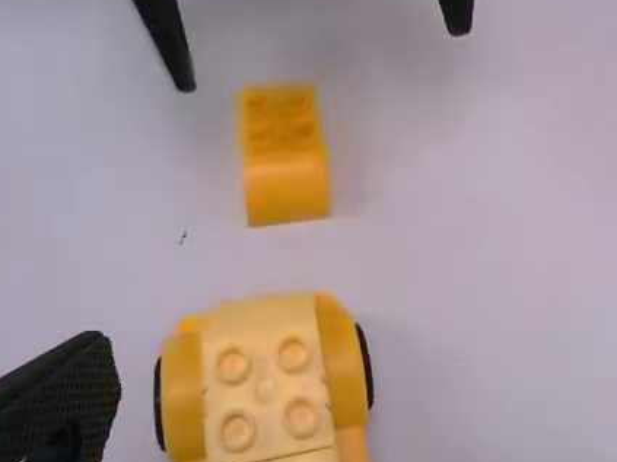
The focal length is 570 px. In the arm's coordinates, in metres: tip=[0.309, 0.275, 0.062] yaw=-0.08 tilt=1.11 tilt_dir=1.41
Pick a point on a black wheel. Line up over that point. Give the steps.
Black wheel: pixel (365, 354)
Going straight down, the gripper lands at: (346, 449)
Error right in the image ≈ 0.005 m
Error up in the image ≈ 0.025 m
Image right, in the arm's axes = (cos(yaw), sin(yaw)) = (cos(-0.08), sin(-0.08)) = (0.997, -0.080)
Image up, in the arm's axes = (-sin(yaw), cos(yaw)) = (0.080, 0.997)
Move = error right × image right + error up × image up = 0.005 × (0.997, -0.080) + 0.025 × (0.080, 0.997) = (0.007, 0.025) m
Goal = tip + move = (0.309, 0.275) + (0.007, 0.025) = (0.316, 0.300) m
Length of the move = √(0.007² + 0.025²) = 0.026 m
Already lined up (within 0.02 m)? 0.026 ≥ 0.02, so no
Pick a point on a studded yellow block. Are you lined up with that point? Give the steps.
Studded yellow block: pixel (285, 159)
Going straight down, the gripper lands at: (346, 449)
Error right in the image ≈ -0.027 m
Error up in the image ≈ 0.095 m
Image right, in the arm's axes = (cos(yaw), sin(yaw)) = (cos(-0.08), sin(-0.08)) = (0.997, -0.080)
Image up, in the arm's axes = (-sin(yaw), cos(yaw)) = (0.080, 0.997)
Move = error right × image right + error up × image up = -0.027 × (0.997, -0.080) + 0.095 × (0.080, 0.997) = (-0.019, 0.097) m
Goal = tip + move = (0.309, 0.275) + (-0.019, 0.097) = (0.290, 0.372) m
Length of the move = √((-0.019)² + 0.097²) = 0.099 m
Lined up (within 0.02 m)? 0.099 ≥ 0.02, so no
